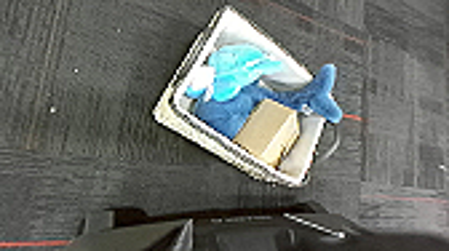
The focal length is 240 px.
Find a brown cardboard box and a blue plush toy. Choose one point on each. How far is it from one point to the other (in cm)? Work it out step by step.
Brown cardboard box: pixel (268, 134), depth ≈ 54.8 cm
Blue plush toy: pixel (231, 97), depth ≈ 54.9 cm
Offset in the image plane ≈ 12.1 cm
Depth offset = 54.9 - 54.8 = 0.1 cm
Distance = √(offset in the image plane² + depth offset²) = √(12.1² + 0.1²) = 12.1 cm
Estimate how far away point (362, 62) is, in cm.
99.2
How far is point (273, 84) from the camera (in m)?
0.716
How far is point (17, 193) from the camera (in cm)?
50.1
